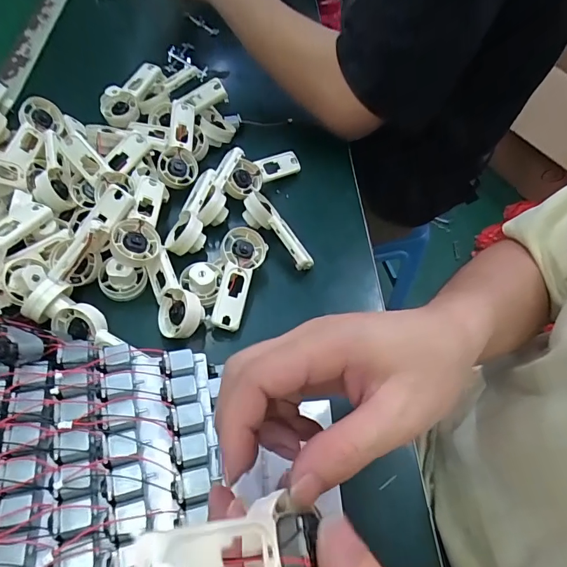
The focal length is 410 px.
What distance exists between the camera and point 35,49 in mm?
556

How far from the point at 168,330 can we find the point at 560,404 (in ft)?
0.918

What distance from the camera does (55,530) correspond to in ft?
0.725

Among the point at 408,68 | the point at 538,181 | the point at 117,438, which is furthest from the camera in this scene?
the point at 538,181

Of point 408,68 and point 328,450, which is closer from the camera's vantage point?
point 328,450

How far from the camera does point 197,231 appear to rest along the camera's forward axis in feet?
1.250

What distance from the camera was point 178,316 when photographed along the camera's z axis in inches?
13.12

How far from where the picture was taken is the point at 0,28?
0.805 meters

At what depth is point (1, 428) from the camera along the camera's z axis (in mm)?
245

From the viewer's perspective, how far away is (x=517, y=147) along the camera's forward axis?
4.290 feet

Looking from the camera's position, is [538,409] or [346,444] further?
[538,409]

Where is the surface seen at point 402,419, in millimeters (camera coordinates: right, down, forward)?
(51, 59, 179)

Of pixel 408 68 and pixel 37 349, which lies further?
pixel 408 68

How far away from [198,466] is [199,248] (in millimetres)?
200

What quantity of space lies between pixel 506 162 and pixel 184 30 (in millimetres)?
1107

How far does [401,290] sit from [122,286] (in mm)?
774

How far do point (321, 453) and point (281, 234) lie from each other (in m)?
0.246

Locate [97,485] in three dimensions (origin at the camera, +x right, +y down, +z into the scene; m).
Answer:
(-0.107, 0.116, 0.238)

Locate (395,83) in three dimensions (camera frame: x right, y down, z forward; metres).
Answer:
(0.115, -0.204, 0.423)

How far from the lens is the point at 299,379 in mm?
182

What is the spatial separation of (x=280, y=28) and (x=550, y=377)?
41.0 centimetres

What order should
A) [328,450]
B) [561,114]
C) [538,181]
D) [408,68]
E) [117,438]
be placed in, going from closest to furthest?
[328,450]
[117,438]
[408,68]
[561,114]
[538,181]

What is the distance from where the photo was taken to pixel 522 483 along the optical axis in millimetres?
270
